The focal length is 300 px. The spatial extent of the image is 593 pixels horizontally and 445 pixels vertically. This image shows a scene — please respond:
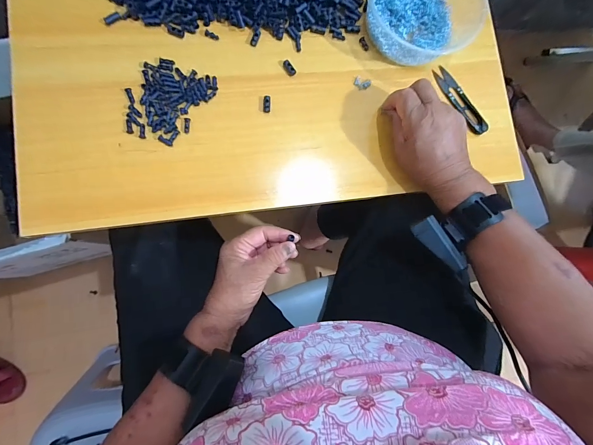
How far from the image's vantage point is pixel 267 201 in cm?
36.6

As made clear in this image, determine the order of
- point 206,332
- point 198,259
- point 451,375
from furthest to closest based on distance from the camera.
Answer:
point 198,259
point 206,332
point 451,375

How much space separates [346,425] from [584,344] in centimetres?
21.4

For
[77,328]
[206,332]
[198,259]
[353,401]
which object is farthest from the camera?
[77,328]

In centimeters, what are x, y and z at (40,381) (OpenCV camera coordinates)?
(-61.8, 38.3, 73.4)

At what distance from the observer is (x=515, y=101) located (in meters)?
0.963

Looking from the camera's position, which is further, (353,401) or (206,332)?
(206,332)

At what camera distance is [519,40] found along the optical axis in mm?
1013

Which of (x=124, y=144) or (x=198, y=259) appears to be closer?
(x=124, y=144)

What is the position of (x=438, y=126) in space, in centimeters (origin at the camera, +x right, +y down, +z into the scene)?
(14.8, -10.0, 31.7)

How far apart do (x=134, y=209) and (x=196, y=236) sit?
11.8cm

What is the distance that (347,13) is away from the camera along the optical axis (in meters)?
0.389

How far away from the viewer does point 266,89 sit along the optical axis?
1.206 feet

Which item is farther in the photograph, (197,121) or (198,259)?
(198,259)

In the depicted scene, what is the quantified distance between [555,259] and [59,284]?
99.3 centimetres

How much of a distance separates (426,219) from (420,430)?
0.210 m

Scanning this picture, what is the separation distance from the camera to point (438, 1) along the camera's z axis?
1.281ft

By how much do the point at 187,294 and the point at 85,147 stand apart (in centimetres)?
21.0

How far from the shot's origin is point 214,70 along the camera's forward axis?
1.177 ft

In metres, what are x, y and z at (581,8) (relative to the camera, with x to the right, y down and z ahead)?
(0.890, -0.669, 0.950)

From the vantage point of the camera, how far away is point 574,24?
1.009m

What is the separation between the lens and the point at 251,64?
0.368m

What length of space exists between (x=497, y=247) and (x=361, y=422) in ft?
0.710
